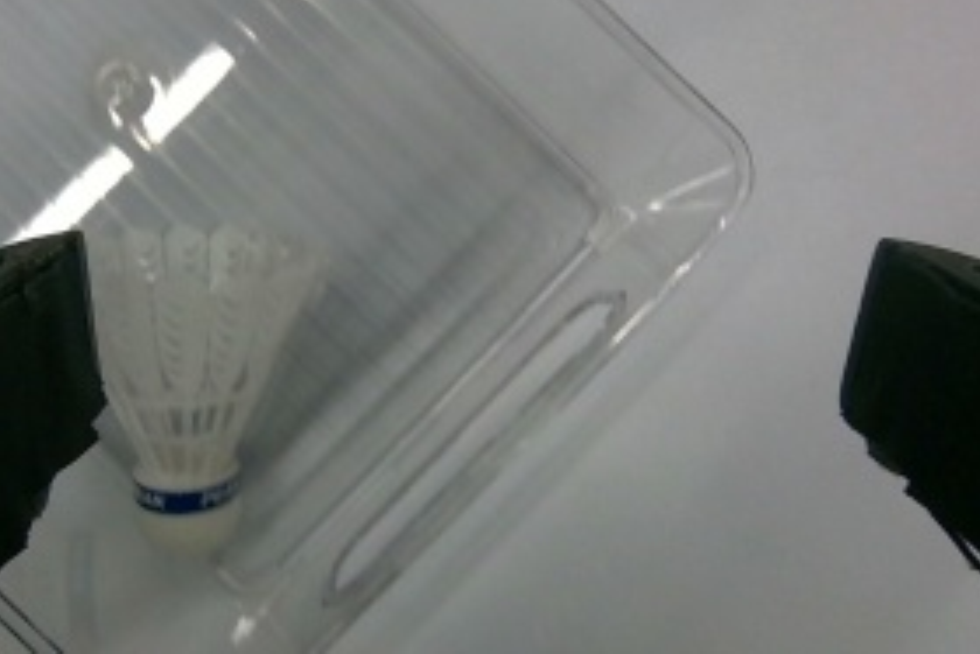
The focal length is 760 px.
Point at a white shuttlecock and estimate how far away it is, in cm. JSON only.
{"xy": [201, 295], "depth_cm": 20.8}
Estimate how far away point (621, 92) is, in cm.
22.3
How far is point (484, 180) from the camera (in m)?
0.218
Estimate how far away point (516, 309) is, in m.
0.216
